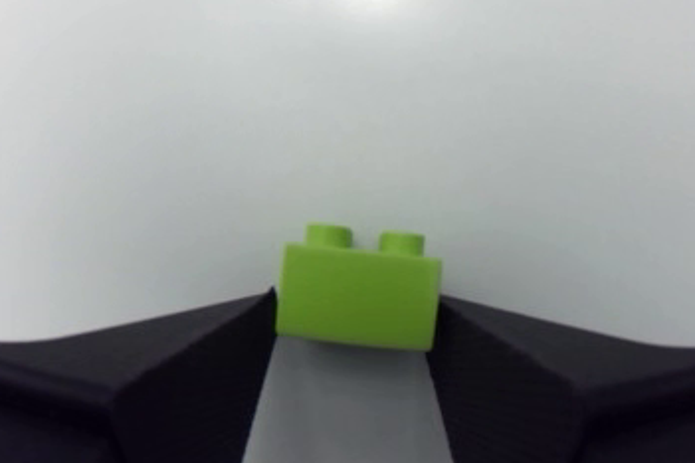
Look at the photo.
How far does the green brick at (359, 295) extend at its longest?
[A] 0.8 inches [B] 3.6 inches [C] 2.1 inches [D] 1.3 inches
Answer: D
What distance separates the green brick at (359, 295) from the camera?
[A] 3.5 inches [B] 1.9 inches
Answer: A
